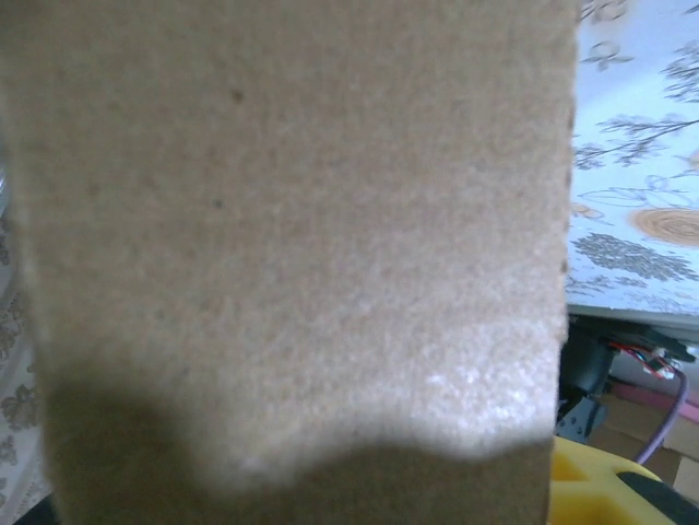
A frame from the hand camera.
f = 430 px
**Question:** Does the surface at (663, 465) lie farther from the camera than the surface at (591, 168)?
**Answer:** Yes

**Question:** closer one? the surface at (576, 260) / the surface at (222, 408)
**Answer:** The surface at (222, 408)

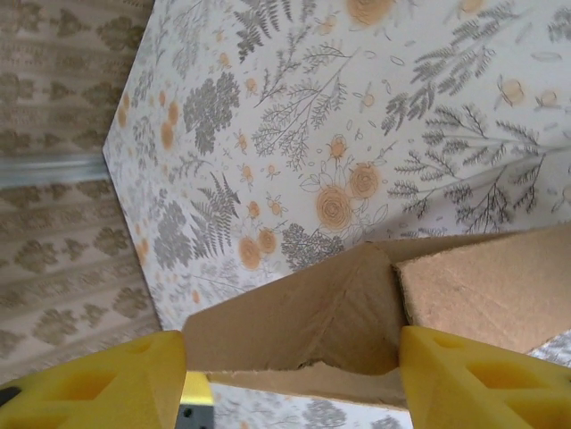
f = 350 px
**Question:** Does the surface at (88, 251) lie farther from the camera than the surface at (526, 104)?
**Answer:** Yes

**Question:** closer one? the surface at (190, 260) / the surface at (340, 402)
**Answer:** The surface at (340, 402)

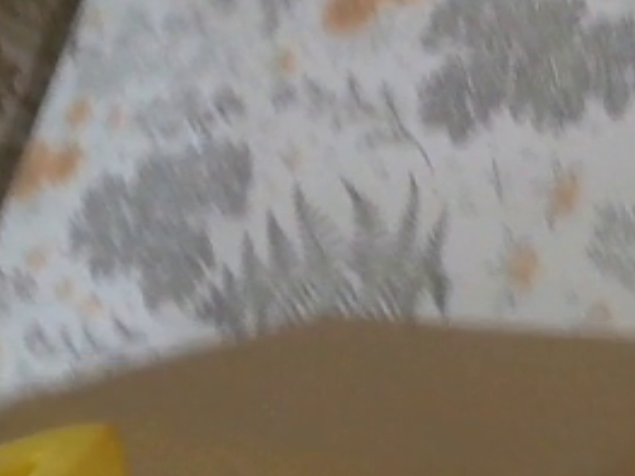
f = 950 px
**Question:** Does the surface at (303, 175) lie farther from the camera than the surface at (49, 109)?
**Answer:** No

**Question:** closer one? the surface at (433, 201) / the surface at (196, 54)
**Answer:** The surface at (433, 201)

